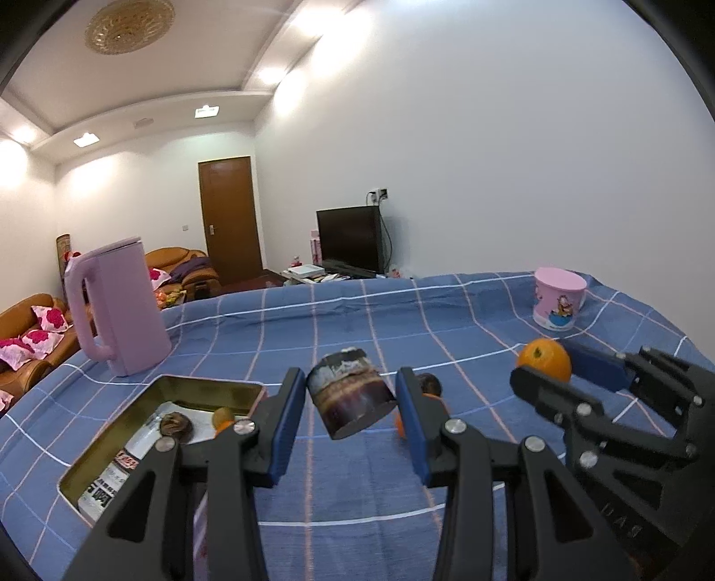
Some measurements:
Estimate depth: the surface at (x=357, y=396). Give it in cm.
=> Approximately 10.4 cm.
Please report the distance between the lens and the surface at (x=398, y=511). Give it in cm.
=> Looks like 15.1 cm.
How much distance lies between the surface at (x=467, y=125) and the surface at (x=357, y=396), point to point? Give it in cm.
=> I'd say 141.6 cm.
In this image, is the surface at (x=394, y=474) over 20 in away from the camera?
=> nope
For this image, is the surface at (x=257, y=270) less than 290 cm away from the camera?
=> nope
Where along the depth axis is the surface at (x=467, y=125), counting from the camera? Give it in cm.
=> 102.7 cm or so.
